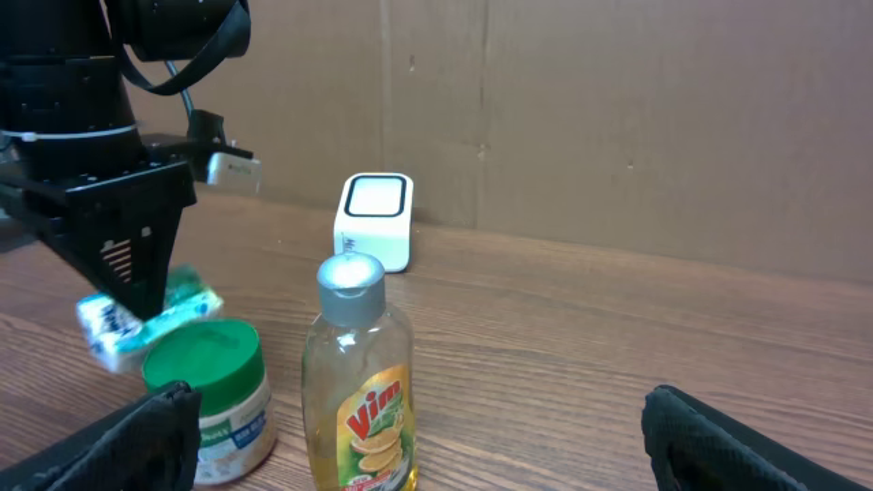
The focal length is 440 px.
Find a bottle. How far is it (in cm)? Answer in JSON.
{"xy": [359, 408], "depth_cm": 21.9}
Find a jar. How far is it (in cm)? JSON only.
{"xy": [208, 355], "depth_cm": 26.7}
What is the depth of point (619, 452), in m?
0.305
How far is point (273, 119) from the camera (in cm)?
71.3
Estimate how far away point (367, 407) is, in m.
0.220
